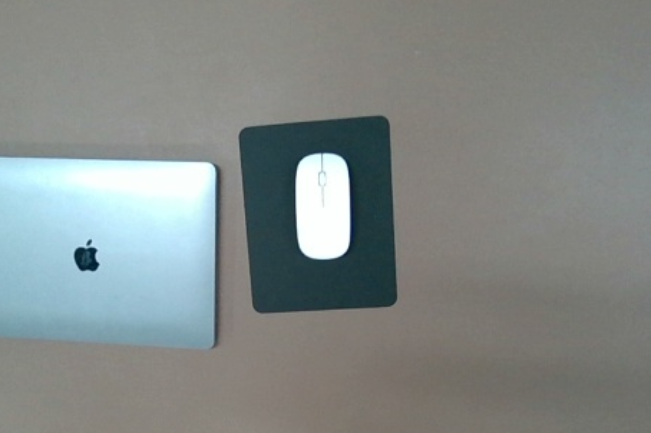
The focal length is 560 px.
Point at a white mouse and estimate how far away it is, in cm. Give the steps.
Position in the image: (321, 184)
Edges: (323, 152), (323, 258)
Span in pixels = 258 - 152 = 106 px
True span ~ 11.5 cm
Distance = focal length * true span / span in pixels = 560 * 11.5 / 106 = 60.8 cm
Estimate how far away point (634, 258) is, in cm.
60.0
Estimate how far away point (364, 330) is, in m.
0.638
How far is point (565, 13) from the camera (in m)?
0.566
